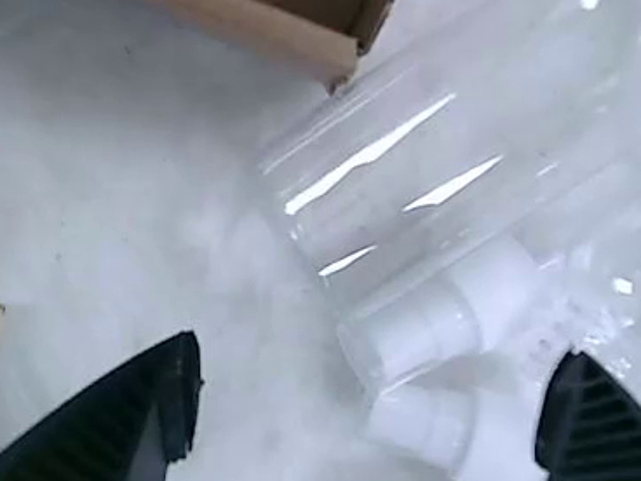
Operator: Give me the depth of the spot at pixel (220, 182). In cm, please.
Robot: Depth: 18.2 centimeters.
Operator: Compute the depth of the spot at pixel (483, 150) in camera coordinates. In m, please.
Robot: Roughly 0.183 meters.
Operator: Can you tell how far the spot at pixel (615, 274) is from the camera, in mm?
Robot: Somewhere near 188 millimeters.
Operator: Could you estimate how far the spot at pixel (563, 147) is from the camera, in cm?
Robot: 18.4 centimeters.
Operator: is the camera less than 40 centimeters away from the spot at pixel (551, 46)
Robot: Yes
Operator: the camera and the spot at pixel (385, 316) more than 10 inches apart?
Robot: No
